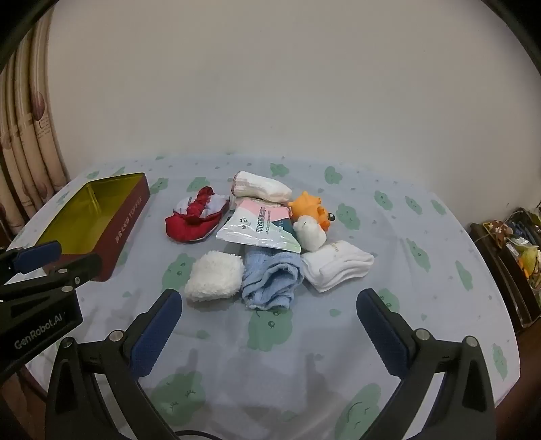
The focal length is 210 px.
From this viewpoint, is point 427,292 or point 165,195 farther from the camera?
point 165,195

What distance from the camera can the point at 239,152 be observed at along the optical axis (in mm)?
517

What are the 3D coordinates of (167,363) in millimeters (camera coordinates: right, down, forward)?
(-98, 129, 155)

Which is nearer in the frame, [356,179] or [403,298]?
[403,298]

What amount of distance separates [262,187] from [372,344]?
24.5 centimetres

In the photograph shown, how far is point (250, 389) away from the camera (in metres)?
0.146

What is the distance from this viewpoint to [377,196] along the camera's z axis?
15.80 inches

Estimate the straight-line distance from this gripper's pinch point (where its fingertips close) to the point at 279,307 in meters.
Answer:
0.097

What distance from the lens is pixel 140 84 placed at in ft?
1.254

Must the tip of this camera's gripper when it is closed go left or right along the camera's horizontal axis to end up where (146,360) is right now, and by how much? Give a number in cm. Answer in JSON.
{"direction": "left", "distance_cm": 4.9}

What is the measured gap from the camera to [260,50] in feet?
1.112

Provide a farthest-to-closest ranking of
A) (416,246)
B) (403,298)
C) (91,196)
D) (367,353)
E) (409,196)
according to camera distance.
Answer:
(409,196)
(91,196)
(416,246)
(403,298)
(367,353)

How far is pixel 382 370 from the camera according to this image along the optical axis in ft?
0.499

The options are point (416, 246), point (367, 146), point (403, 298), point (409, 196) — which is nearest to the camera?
point (403, 298)

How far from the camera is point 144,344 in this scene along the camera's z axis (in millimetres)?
61

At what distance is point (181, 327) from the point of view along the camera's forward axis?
7.35 inches

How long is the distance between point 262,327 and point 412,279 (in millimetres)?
215

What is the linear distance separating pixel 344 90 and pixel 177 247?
0.471 m

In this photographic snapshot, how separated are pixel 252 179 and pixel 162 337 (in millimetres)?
259

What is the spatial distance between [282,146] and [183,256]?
0.369m

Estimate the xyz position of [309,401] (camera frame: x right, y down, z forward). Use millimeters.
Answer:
(37, 152, 136)

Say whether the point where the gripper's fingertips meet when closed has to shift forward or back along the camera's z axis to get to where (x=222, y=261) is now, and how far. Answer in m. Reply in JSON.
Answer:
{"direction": "forward", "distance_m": 0.074}

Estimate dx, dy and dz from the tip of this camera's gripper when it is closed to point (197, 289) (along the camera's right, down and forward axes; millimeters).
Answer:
(-68, 20, 55)

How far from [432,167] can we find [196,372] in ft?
2.264

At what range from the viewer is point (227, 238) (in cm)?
22.7

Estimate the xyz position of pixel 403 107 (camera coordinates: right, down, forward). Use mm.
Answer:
(332, -302, 370)

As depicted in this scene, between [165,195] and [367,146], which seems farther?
[367,146]
